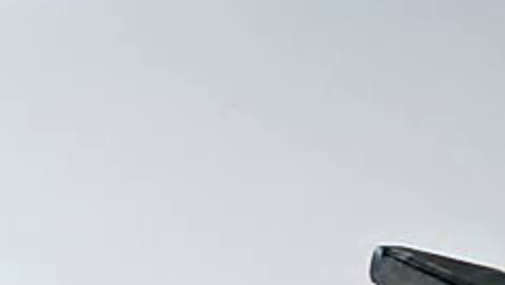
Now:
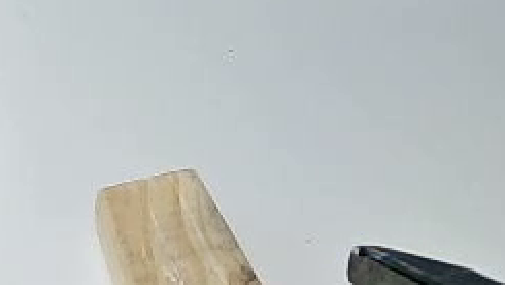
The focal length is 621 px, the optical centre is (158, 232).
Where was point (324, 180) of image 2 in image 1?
hidden
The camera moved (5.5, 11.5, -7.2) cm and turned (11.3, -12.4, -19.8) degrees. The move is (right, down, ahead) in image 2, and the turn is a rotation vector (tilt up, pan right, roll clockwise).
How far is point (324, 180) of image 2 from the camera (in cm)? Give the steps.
Same point in image 1: hidden, so can't triangulate
Depth ≈ 24.2 cm
